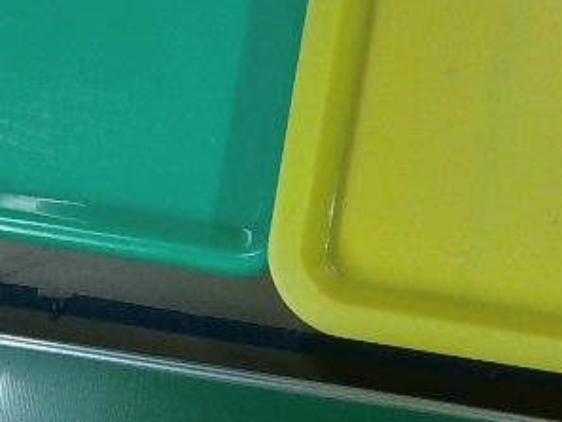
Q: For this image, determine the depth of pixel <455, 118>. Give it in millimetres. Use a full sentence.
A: The camera is separated from pixel <455, 118> by 391mm.
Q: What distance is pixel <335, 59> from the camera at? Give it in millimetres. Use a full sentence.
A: From the viewpoint of this photo, pixel <335, 59> is 374mm away.
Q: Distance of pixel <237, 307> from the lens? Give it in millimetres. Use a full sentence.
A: The range from the camera to pixel <237, 307> is 397mm.
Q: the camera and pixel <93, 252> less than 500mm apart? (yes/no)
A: Yes
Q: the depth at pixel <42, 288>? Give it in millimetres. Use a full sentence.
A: The distance from the camera to pixel <42, 288> is 404mm.
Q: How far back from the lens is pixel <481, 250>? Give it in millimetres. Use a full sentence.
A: From the viewpoint of this photo, pixel <481, 250> is 388mm away.
